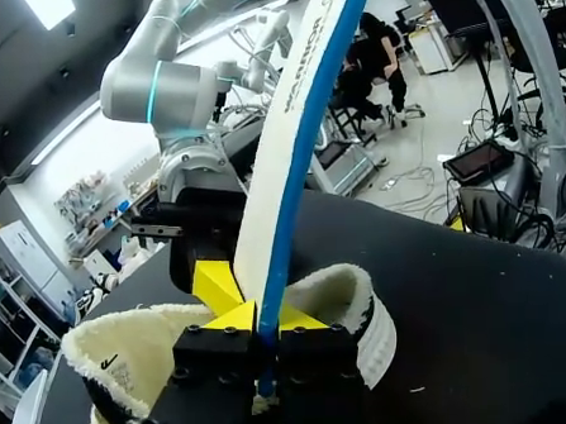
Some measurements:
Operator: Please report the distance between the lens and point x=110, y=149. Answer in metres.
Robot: Close to 3.739 metres.
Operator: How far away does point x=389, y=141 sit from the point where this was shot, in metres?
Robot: Maybe 2.216 metres.
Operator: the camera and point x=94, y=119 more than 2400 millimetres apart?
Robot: yep
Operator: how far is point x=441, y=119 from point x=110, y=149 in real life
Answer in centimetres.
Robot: Roughly 464.4 centimetres.
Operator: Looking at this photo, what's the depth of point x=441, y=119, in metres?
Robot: About 1.970 metres from the camera.
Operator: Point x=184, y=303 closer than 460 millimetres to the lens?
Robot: yep
